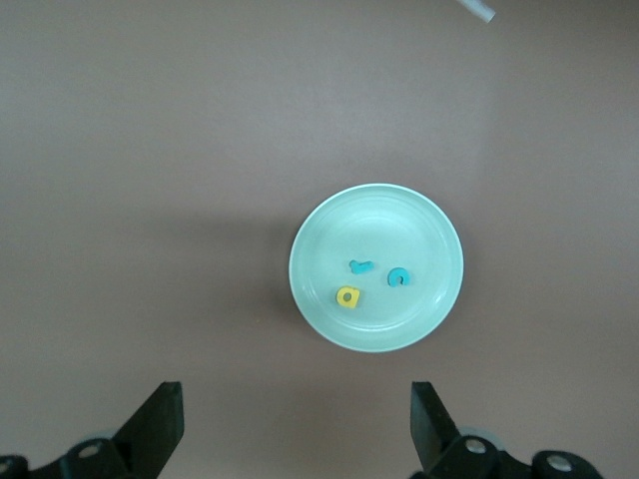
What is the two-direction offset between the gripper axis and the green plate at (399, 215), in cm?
9.8 right, 7.0 up

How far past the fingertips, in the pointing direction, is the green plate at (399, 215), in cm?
28.8

